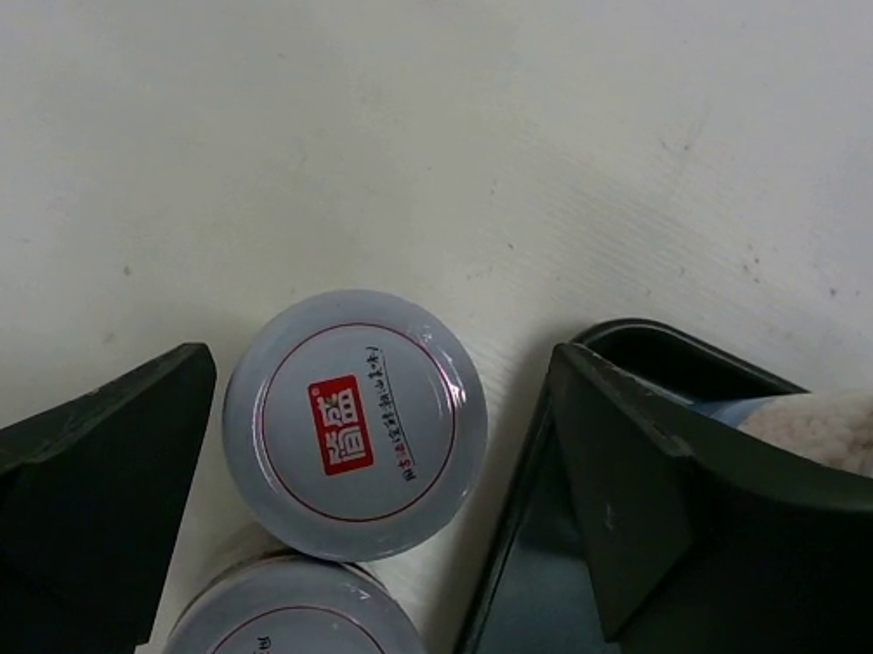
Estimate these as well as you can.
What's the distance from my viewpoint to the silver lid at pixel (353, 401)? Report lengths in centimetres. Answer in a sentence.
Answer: Along the camera's viewing axis, the silver lid at pixel (353, 401) is 15.4 centimetres out.
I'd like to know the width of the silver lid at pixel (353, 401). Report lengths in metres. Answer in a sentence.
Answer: The breadth of the silver lid at pixel (353, 401) is about 0.060 metres.
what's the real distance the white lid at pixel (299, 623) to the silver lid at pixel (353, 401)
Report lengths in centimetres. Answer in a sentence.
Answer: A straight line from the white lid at pixel (299, 623) to the silver lid at pixel (353, 401) would be 4.8 centimetres long.
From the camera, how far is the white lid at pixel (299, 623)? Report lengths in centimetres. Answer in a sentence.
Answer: The camera sees the white lid at pixel (299, 623) at a depth of 14.1 centimetres.
